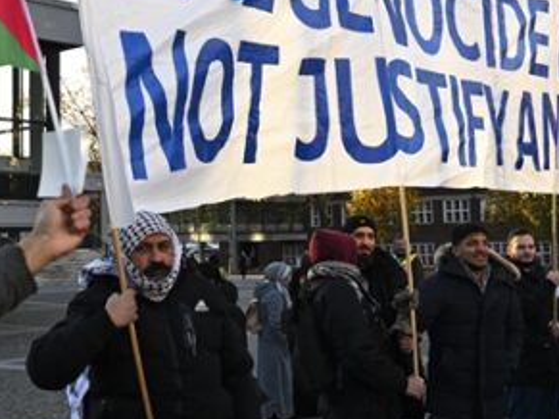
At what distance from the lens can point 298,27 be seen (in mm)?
4498

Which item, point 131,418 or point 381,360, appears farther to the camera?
point 381,360

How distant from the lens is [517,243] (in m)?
7.93

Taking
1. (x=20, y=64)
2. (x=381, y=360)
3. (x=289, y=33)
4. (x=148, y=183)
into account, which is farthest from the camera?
(x=381, y=360)

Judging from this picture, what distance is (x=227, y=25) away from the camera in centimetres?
416

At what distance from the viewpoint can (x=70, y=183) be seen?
2.76 m

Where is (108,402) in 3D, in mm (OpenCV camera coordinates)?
(-656, 738, 4030)

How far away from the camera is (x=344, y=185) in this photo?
14.8ft

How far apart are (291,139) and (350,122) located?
402 mm

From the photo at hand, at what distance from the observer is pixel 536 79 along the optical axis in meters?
6.06

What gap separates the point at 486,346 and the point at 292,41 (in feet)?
7.60

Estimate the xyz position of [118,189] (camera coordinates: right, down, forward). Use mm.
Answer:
(-537, -67, 3472)

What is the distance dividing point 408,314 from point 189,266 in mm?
1694

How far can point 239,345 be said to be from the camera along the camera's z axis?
4.33 metres

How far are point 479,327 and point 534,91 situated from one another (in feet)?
4.48

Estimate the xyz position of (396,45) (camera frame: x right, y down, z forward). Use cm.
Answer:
(55, -78, 499)

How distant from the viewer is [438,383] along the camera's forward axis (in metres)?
5.90

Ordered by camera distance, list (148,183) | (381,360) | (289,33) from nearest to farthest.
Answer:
1. (148,183)
2. (289,33)
3. (381,360)

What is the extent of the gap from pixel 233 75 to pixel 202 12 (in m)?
0.29

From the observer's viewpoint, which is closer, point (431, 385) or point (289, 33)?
point (289, 33)

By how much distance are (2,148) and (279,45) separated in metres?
22.8

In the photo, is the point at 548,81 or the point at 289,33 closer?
the point at 289,33

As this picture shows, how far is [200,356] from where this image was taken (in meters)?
4.17
